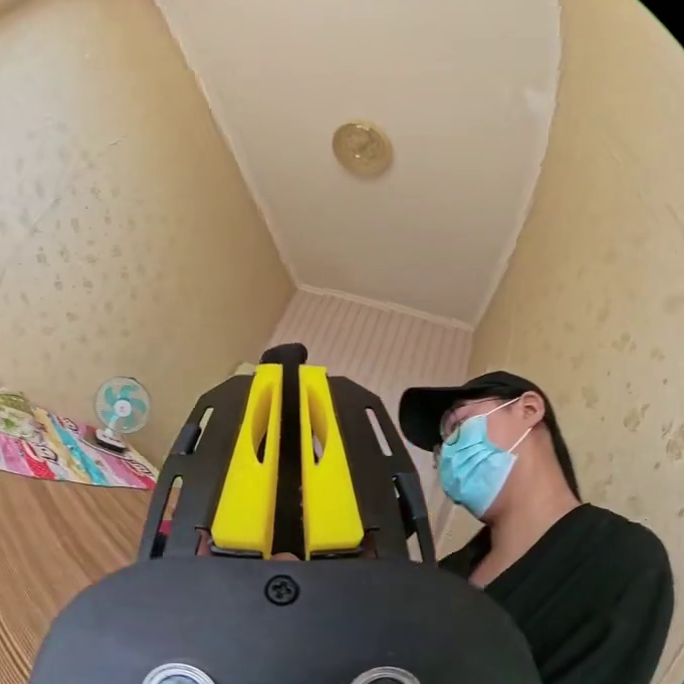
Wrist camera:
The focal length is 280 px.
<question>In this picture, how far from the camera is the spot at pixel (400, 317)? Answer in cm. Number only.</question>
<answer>383.1</answer>
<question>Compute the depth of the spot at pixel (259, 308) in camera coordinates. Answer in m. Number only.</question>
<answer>3.419</answer>
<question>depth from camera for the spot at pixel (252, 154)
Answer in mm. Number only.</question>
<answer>2553</answer>
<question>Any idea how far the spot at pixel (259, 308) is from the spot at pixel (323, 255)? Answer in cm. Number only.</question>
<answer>106.0</answer>
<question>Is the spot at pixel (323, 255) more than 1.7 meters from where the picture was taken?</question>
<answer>yep</answer>
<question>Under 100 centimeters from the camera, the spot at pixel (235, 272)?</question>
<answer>nope</answer>
